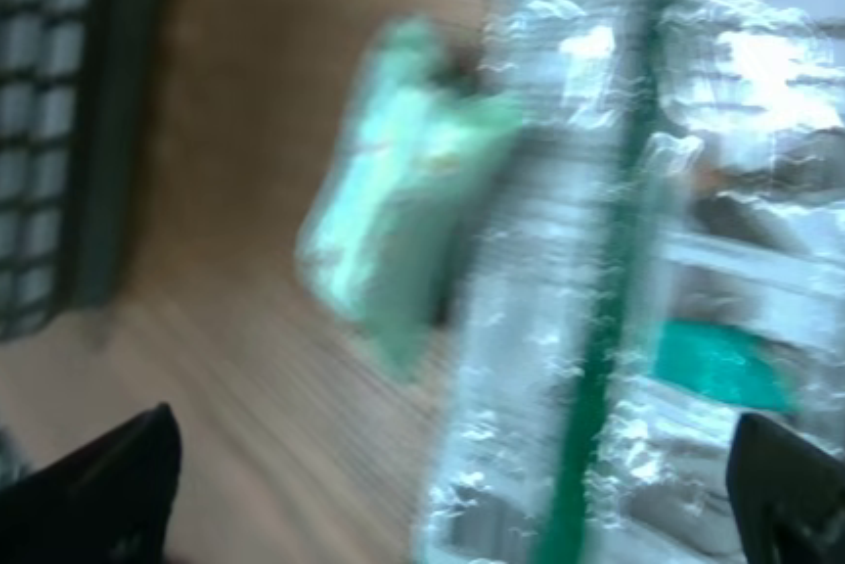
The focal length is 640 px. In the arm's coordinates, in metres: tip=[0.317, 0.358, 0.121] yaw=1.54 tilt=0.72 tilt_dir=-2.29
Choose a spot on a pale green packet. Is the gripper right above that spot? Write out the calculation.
Pale green packet: at (427, 140)
Spot straight below the gripper: (675, 325)
Error right in the image ≈ -0.073 m
Error up in the image ≈ 0.058 m
Image right, in the arm's axes = (cos(yaw), sin(yaw)) = (cos(1.54), sin(1.54)) = (0.031, 1.000)
Image up, in the arm's axes = (-sin(yaw), cos(yaw)) = (-1.000, 0.031)
Move = error right * image right + error up * image up = -0.073 * (0.031, 1.000) + 0.058 * (-1.000, 0.031) = (-0.060, -0.071) m
Goal = tip + move = (0.317, 0.358) + (-0.060, -0.071) = (0.257, 0.287) m
Length of the move = sqrt((-0.060)^2 + (-0.071)^2) = 0.093 m
Lined up (within 0.02 m)? 0.093 >= 0.02, so no
